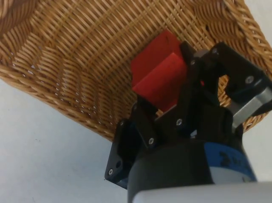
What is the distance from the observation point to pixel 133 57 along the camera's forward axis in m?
0.28

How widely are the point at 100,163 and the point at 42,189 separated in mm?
106

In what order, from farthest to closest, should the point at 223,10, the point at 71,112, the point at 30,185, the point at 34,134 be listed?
the point at 30,185 > the point at 34,134 > the point at 71,112 > the point at 223,10

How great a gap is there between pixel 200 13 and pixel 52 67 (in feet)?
0.52

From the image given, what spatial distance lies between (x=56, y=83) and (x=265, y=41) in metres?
0.21

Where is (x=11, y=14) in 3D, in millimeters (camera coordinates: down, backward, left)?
(-72, -204, 98)

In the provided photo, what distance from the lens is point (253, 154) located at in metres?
0.48

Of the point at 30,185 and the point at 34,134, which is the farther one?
the point at 30,185

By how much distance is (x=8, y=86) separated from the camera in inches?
11.55

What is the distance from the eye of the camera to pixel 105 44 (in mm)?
271

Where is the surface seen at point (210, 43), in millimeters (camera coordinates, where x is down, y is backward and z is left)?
(-72, -298, -84)

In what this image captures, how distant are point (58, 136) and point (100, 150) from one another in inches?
2.68

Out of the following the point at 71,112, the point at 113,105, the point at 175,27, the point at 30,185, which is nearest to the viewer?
the point at 71,112

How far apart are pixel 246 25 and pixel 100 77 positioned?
160 mm

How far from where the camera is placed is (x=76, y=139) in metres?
0.37

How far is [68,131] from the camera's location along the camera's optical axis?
13.97 inches

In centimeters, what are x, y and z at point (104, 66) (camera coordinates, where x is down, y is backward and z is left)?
(-4.4, -28.8, 3.6)

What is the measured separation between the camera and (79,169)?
411mm

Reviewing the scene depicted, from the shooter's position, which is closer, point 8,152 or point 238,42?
point 238,42

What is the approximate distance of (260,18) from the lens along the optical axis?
30.3cm

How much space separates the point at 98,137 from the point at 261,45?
0.778 feet

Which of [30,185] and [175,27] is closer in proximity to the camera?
[175,27]

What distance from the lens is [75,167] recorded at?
40.4 centimetres
